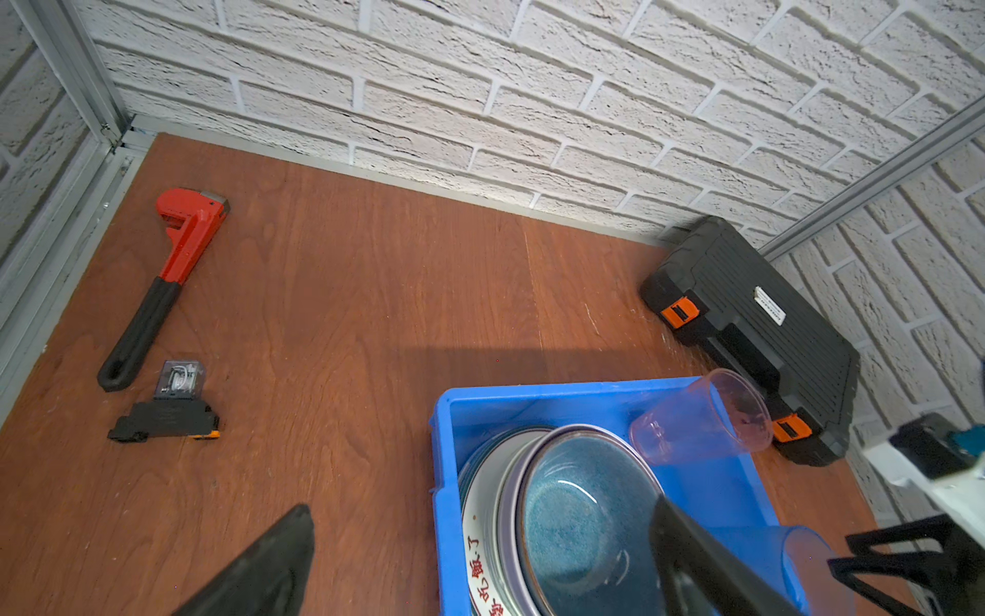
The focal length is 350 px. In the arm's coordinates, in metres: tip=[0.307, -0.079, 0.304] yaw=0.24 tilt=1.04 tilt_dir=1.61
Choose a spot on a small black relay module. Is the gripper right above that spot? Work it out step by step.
Small black relay module: pixel (165, 416)
Spot straight below the gripper: (381, 540)
Error right in the picture: about -0.198 m
Error up in the picture: about 0.088 m
Picture right, in the arm's axes = (cos(yaw), sin(yaw)) = (cos(0.24), sin(0.24)) = (0.971, 0.238)
Picture up, in the arm's axes = (-sin(yaw), cos(yaw)) = (-0.238, 0.971)
Move = error right * picture right + error up * picture up = -0.198 * (0.971, 0.238) + 0.088 * (-0.238, 0.971) = (-0.213, 0.038) m
Goal = tip + move = (0.307, -0.079) + (-0.213, 0.038) = (0.094, -0.041) m
Distance to move = sqrt((-0.213)^2 + 0.038^2) = 0.216 m
Lined up (within 0.02 m)? 0.216 >= 0.02, so no
